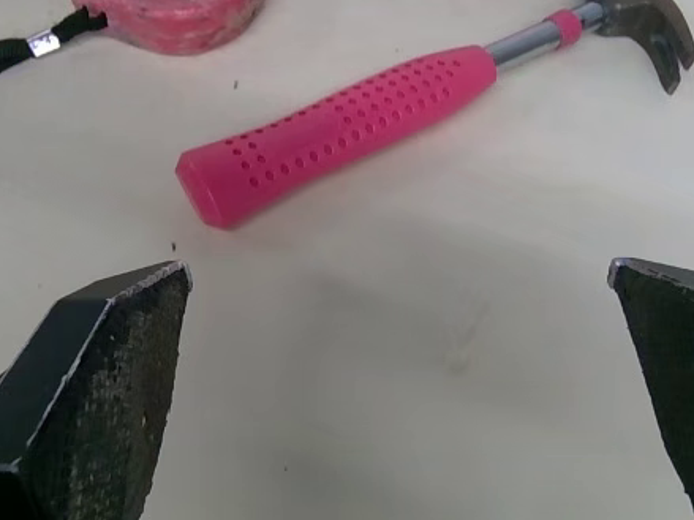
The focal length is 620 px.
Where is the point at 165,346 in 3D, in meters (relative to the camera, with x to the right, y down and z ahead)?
(-0.026, 0.012, 0.088)

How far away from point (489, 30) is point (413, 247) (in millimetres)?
95

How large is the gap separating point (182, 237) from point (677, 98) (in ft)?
0.52

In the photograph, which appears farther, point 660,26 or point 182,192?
point 660,26

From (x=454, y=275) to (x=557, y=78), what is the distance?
85 millimetres

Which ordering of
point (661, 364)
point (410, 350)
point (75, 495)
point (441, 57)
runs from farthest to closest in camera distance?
point (441, 57)
point (410, 350)
point (661, 364)
point (75, 495)

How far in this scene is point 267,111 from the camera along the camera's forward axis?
18.7cm

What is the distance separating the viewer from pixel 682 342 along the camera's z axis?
0.269 feet

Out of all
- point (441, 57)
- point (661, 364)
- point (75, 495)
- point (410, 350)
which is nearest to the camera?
point (75, 495)

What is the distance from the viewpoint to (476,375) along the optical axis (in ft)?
0.47

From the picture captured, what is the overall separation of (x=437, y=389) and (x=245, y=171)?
0.246 ft

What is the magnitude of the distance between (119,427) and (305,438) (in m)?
0.07

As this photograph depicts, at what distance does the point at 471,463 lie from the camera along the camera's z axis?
0.425ft

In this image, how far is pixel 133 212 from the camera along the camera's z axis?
0.17 metres

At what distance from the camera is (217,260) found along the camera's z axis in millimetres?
159

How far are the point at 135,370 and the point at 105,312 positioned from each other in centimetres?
1.1

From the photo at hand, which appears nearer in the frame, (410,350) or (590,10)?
(410,350)

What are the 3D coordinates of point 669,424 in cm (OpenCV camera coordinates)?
(4.4, 2.2, 8.5)

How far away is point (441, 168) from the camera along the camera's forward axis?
0.589ft

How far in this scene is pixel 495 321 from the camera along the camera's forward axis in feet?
0.50

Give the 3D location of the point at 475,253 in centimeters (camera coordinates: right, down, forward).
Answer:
(3.3, -0.2, 16.5)

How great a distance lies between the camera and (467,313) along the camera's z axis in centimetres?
15.5

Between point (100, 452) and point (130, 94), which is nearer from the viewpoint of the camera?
point (100, 452)
